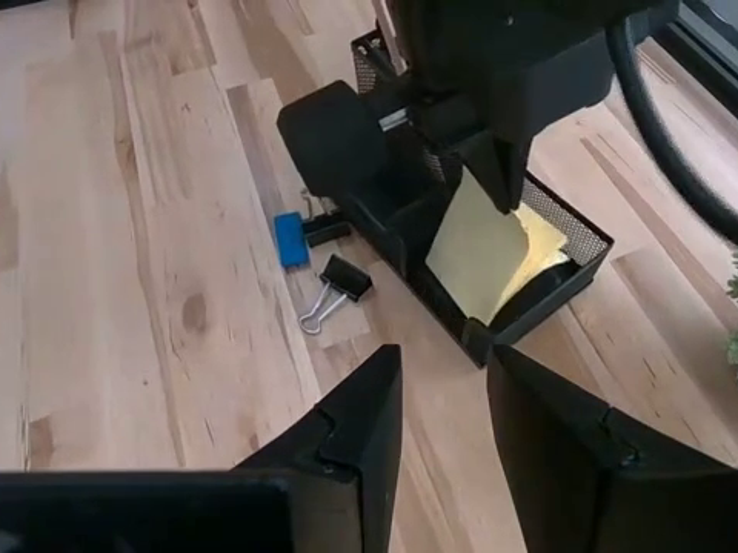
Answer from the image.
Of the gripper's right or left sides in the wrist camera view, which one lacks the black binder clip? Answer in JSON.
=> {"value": "right"}
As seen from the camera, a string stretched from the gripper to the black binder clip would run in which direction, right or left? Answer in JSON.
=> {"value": "left"}
